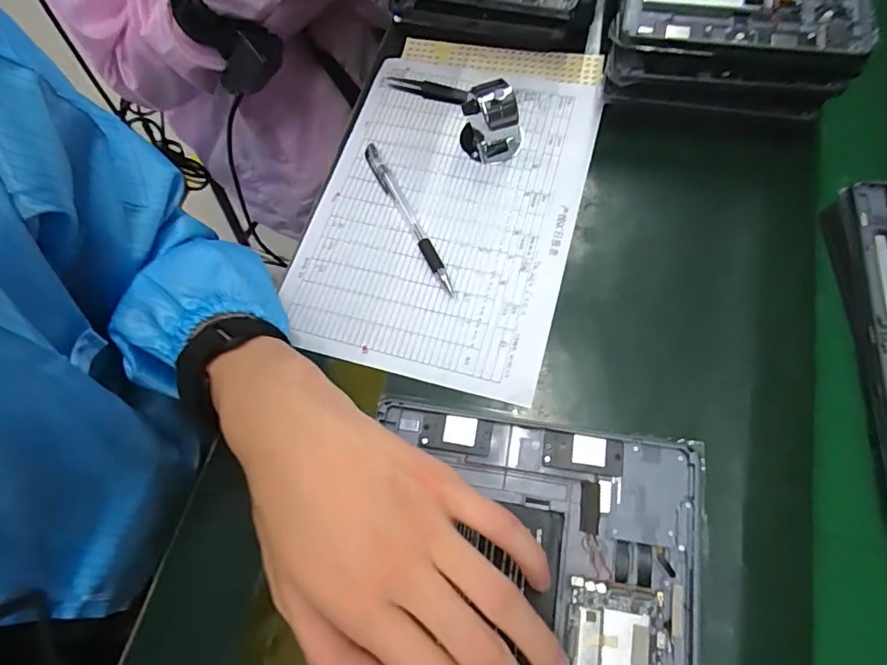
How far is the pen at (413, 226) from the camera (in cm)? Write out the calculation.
Opposite edges: (366, 146), (454, 294)
Actual span parallel to the image plane ≈ 14.0 cm
Span in pixels = sqrt((454 - 366)^2 + (294 - 146)^2) = 172 px
Focal length ≈ 520 px
Distance = focal length * actual span / span in pixels = 520 * 14.0 / 172 = 42.3 cm
